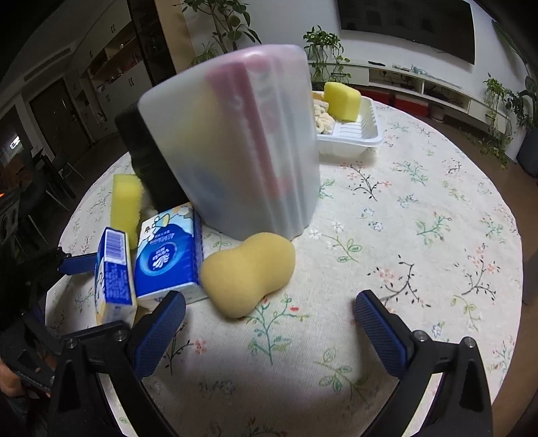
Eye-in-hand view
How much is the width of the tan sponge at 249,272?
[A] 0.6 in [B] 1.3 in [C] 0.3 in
B
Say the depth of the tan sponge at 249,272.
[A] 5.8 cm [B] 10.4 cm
B
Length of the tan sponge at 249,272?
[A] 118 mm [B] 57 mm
B
